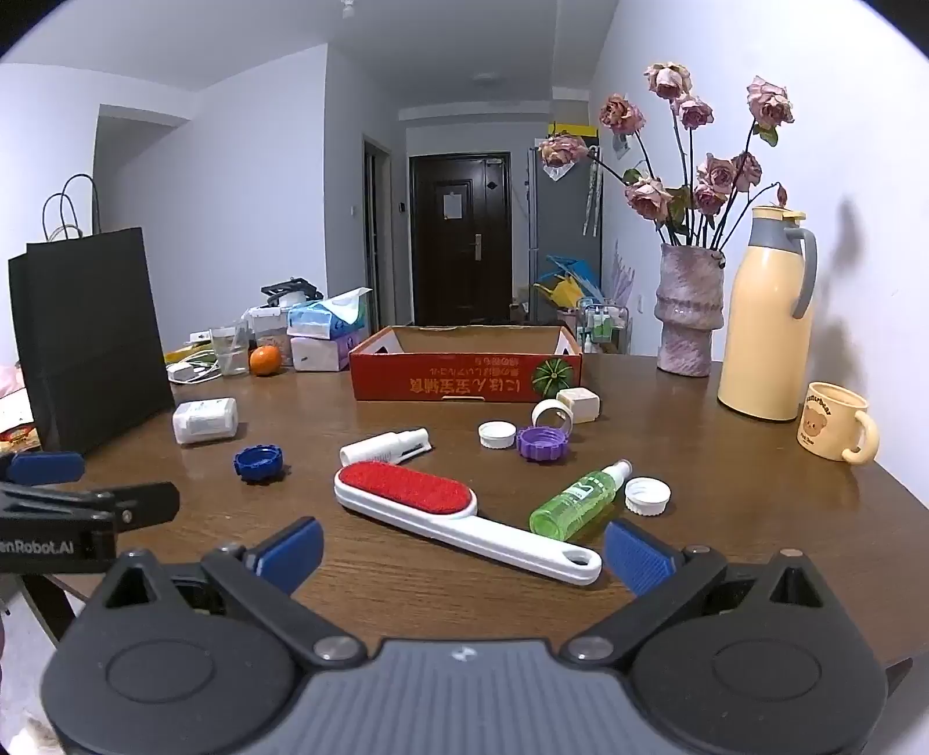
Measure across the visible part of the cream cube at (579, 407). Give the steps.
Physical span ≈ 4.6 cm
Opposite edges: (576, 387), (582, 422)
Span in pixels = √((582 - 576)² + (422 - 387)²) = 36 px
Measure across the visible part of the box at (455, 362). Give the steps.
Physical span ≈ 32.3 cm
Opposite edges: (349, 362), (580, 364)
Span in pixels = √((580 - 349)² + (364 - 362)²) = 231 px
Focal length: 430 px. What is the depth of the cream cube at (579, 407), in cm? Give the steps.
Depth = focal length × physical span / span in pixels = 430 × 4.6 / 36 = 54.9 cm
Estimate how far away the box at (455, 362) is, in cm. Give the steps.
Depth = focal length × physical span / span in pixels = 430 × 32.3 / 231 = 60.1 cm
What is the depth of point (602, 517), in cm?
34.5
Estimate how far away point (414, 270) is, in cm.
492.7
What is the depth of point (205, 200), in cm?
267.9
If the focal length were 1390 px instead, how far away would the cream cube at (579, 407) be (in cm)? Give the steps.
Depth = focal length × physical span / span in pixels = 1390 × 4.6 / 36 = 177.6 cm
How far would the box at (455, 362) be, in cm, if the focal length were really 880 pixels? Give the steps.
Depth = focal length × physical span / span in pixels = 880 × 32.3 / 231 = 123.0 cm
